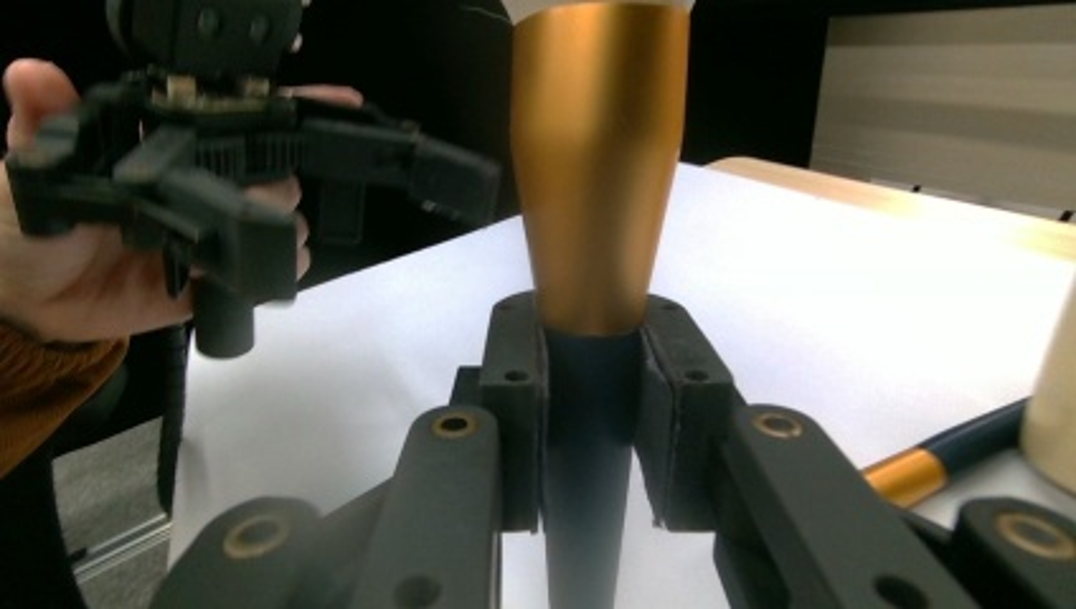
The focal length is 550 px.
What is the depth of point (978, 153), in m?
1.275
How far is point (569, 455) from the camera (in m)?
0.090
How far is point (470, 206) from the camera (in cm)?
21.8
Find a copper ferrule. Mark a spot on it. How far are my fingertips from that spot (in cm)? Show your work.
Where the fingertips would meet: at (580, 335), depth: about 11.2 cm
Copper ferrule: at (600, 59), depth: about 7.0 cm
Forward = object depth - fingertip depth = 7.0 - 11.2 = -4.2 cm
Right of the fingertips: about -0.1 cm
Down from the fingertips: about -3.8 cm
Total distance = sqrt(forward^2 + right^2 + down^2) = sqrt((-4.2)^2 + (-0.1)^2 + (-3.8)^2) = 5.7 cm
